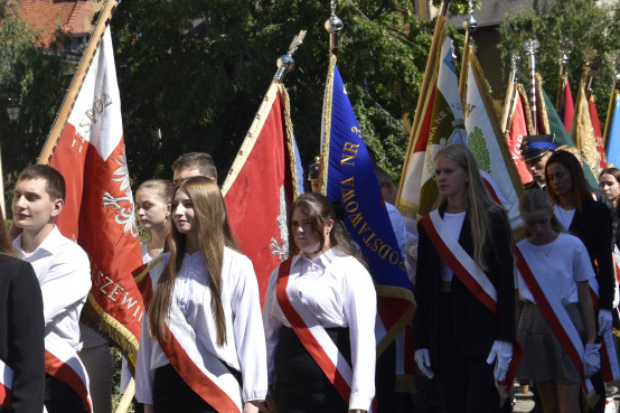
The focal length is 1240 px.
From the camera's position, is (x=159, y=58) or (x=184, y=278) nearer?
(x=184, y=278)

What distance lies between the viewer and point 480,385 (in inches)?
251

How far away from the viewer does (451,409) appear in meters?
6.48

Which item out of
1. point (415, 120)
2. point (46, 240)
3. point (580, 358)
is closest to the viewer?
point (46, 240)

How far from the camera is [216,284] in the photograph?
510 centimetres

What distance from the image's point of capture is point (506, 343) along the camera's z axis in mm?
6335

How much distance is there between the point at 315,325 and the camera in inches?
225

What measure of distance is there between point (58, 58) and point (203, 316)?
31.0m

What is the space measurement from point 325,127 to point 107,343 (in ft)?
5.97

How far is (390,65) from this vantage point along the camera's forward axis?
2748cm

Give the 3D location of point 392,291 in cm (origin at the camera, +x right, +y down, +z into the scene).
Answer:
(45, 47, 682)

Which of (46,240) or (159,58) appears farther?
(159,58)

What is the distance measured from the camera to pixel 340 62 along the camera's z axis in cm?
2703

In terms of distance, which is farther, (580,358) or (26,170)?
(580,358)

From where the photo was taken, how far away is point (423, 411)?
7.59 meters

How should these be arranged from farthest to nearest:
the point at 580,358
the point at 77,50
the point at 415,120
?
the point at 77,50 → the point at 415,120 → the point at 580,358

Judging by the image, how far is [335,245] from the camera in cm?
585

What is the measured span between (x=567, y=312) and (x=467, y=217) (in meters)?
0.99

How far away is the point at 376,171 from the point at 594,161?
732 cm

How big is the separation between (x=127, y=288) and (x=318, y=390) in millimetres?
1528

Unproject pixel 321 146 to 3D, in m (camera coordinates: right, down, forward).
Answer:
(0.07, -0.36, 7.41)

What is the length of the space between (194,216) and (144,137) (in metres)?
23.9

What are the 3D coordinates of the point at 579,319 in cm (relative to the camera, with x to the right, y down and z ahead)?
(154, 65, 715)
